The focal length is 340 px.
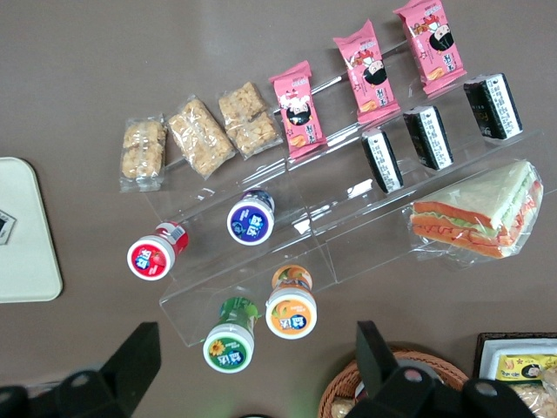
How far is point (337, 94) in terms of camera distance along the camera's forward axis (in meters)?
0.515

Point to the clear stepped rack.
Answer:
[348,253]

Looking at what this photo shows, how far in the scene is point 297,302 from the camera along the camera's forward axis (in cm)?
35.1

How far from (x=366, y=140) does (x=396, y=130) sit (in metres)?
0.145

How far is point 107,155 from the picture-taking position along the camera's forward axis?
1.822ft

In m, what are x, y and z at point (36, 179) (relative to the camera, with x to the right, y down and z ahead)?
(-0.421, -0.051, 0.570)

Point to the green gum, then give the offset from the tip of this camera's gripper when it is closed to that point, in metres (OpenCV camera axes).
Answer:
(229, 344), offset (-0.049, 0.095, 0.212)

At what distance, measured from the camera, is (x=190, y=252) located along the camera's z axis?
591 millimetres

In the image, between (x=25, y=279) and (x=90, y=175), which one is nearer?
(x=90, y=175)

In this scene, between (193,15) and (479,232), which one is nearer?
(479,232)

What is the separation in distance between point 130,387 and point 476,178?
392 mm

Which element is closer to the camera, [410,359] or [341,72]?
[341,72]

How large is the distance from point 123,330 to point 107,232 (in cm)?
19.8

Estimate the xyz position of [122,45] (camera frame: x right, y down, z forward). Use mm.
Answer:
(-247, -253, 512)

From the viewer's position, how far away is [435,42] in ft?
1.453

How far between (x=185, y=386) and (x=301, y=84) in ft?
1.981

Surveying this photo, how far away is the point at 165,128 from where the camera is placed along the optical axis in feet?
1.750

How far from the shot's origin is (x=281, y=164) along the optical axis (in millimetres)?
543

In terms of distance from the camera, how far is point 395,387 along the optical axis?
0.091 metres
